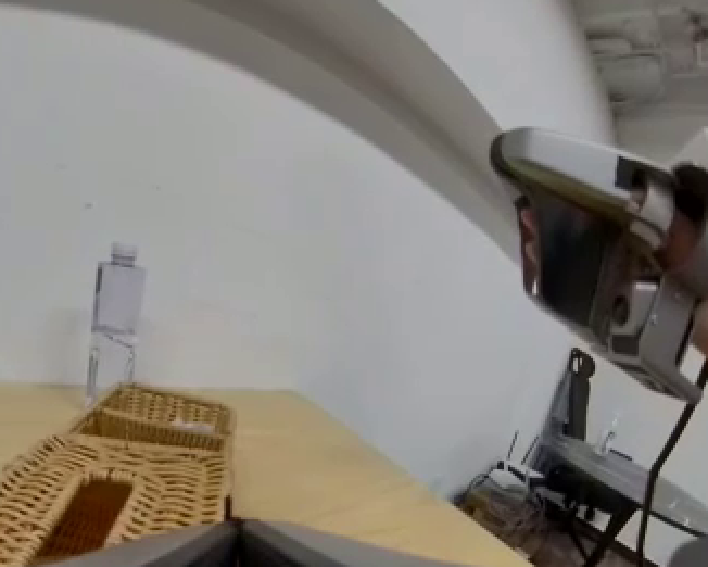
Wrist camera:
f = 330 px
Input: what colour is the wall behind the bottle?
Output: the wall is white.
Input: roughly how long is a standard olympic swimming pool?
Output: 50 metres
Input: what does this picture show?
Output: it shows an indoor room with a wicker basket and a clear bottle on a wooden tabletop, and a grey device held up on the right.
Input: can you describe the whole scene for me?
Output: a woven basket with an opening in its top sits on a light wooden surface, with a clear bottle standing behind it against a white wall. on the right, a grey and black device with a cable is held up in the air. further back there's a desk with some cables and clutter on the floor beside it.
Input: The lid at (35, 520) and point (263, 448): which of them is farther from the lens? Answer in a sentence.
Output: Of the lid at (35, 520) and point (263, 448), the one with the larger depth is point (263, 448).
